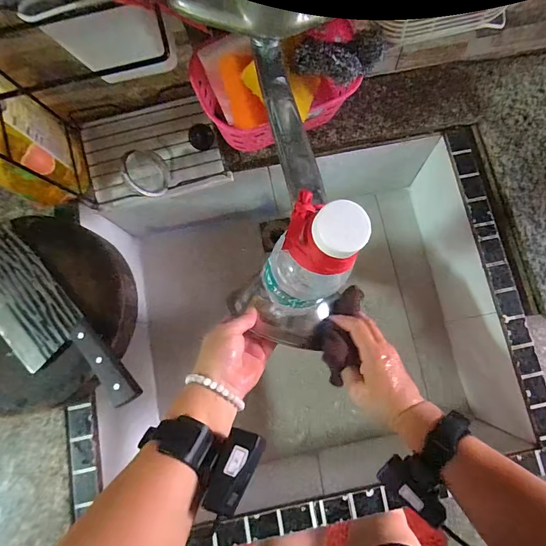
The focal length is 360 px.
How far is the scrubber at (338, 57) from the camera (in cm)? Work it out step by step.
Opposite edges: (291, 61), (385, 50)
Physical span ≈ 10.1 cm
Span in the image = √((385 − 291)² + (61 − 50)²) = 95 px
Depth = focal length × physical span / span in the image = 360 × 10.1 / 95 = 38.3 cm
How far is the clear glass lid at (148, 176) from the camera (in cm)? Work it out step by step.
Opposite edges: (122, 173), (170, 173)
Physical span ≈ 6.4 cm
Span in the image = 170 − 122 = 48 px
Depth = focal length × physical span / span in the image = 360 × 6.4 / 48 = 48.0 cm
